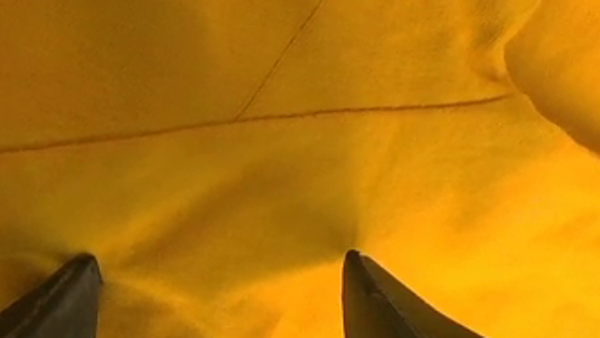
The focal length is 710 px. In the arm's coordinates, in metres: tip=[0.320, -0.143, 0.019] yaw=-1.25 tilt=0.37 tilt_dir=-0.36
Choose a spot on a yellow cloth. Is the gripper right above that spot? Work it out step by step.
Yellow cloth: at (215, 18)
Where the gripper would land: (210, 258)
Error right in the image ≈ 0.003 m
Error up in the image ≈ 0.053 m
Image right, in the arm's axes = (cos(yaw), sin(yaw)) = (cos(-1.25), sin(-1.25)) = (0.315, -0.949)
Image up, in the arm's axes = (-sin(yaw), cos(yaw)) = (0.949, 0.315)
Move = error right · image right + error up · image up = 0.003 · (0.315, -0.949) + 0.053 · (0.949, 0.315) = (0.051, 0.014) m
New position = tip + move = (0.320, -0.143) + (0.051, 0.014) = (0.371, -0.129) m
Length of the move = √(0.051² + 0.014²) = 0.053 m
Lined up (within 0.02 m)? 0.053 ≥ 0.02, so no
